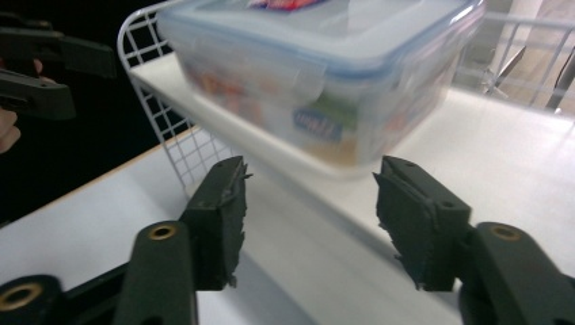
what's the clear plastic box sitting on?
the clear plastic box is on a white shelf.
Check which of the spot at [362, 62] and the spot at [244, 309] is farther from the camera. Return JSON.
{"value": "spot at [244, 309]"}
What's the distance from my viewpoint to the spot at [191, 114]? I need it in m. Return JSON.
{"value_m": 0.240}
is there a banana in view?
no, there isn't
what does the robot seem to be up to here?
handling items around a white shelf
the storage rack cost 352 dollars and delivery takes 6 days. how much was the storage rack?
the storage rack cost 352 dollars.
